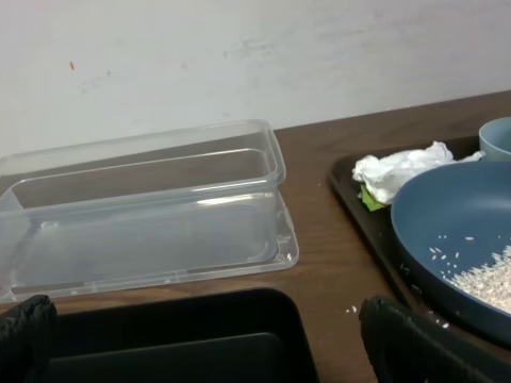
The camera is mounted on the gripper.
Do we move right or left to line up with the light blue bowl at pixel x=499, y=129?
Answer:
right
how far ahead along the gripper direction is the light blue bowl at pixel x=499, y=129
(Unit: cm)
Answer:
around 30.4 cm
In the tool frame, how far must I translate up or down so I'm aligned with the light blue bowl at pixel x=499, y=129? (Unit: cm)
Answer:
3.3 cm down
